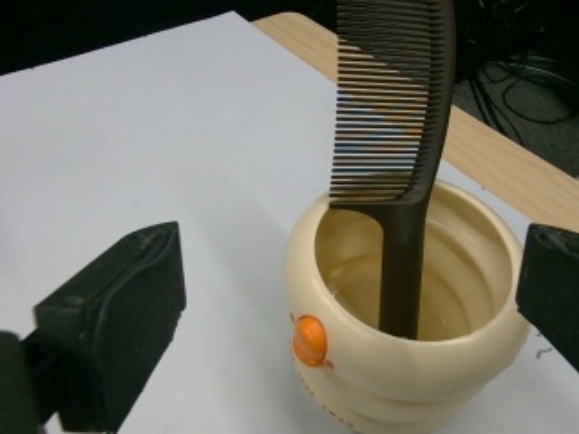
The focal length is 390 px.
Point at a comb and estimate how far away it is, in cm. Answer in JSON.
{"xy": [397, 33], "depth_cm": 14.7}
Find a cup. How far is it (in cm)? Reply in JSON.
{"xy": [391, 384], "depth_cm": 13.7}
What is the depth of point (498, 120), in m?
1.43
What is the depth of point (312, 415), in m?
0.21
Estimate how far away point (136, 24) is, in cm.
60.3
